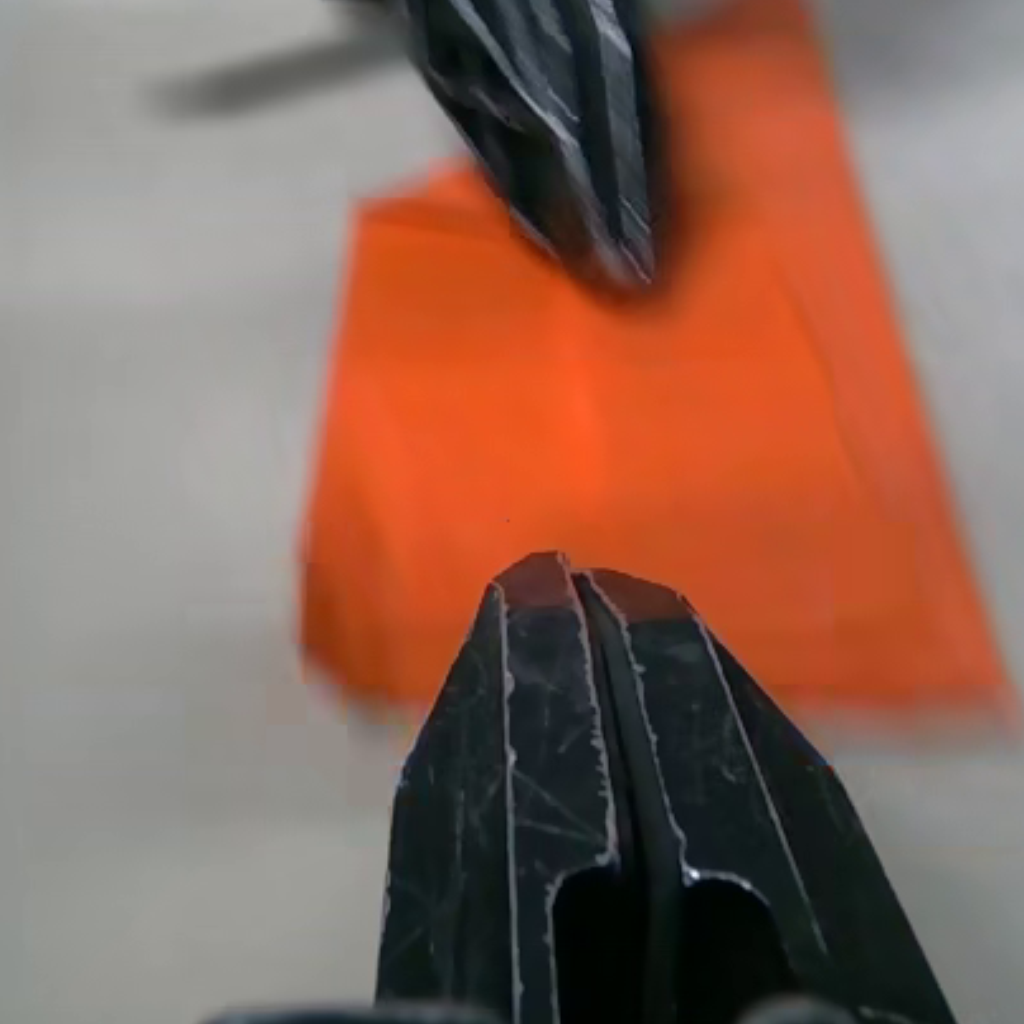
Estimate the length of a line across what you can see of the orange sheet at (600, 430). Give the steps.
Physical size ≈ 7.0 cm
Edges: (308, 516), (899, 343)
Apparent size = √((899 - 308)² + (516 - 343)²) = 616 px
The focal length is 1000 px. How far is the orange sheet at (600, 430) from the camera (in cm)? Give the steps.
Distance from the camera = focal length · physical size / apparent size = 1000 · 7.0 / 616 = 11.4 cm
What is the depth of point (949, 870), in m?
0.08
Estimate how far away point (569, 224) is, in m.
0.12
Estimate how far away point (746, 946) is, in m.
0.06
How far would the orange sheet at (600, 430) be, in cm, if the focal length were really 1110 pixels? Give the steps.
Distance from the camera = focal length · physical size / apparent size = 1110 · 7.0 / 616 = 12.6 cm
